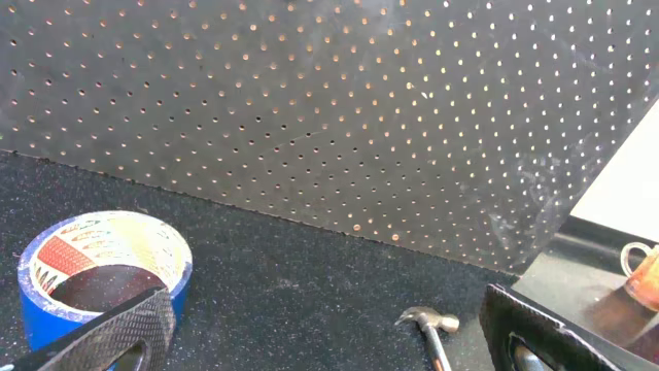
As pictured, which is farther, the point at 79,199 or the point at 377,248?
the point at 377,248

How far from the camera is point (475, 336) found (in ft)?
1.094

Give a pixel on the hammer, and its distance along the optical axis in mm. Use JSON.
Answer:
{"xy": [430, 329], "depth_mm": 302}

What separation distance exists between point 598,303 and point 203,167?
1.841 feet

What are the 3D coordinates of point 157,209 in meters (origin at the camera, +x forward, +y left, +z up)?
(0.322, 0.164, -0.020)

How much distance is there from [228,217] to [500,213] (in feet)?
1.045

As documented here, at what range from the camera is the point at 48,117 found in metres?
0.306

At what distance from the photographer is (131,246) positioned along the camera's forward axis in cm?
25.0

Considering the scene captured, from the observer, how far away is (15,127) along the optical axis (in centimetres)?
30.8

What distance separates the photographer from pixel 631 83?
0.340 meters

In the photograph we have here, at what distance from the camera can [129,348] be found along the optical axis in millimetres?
77

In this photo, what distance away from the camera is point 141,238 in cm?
24.6

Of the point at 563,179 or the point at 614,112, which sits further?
the point at 563,179

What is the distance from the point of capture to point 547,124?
35.5cm

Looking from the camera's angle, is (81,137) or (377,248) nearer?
(81,137)

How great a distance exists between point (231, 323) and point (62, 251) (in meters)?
0.121

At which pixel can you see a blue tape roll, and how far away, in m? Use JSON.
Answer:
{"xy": [103, 273], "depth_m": 0.247}

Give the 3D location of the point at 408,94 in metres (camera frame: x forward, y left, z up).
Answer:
(0.326, -0.078, 0.091)

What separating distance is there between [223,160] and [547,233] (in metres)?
0.407
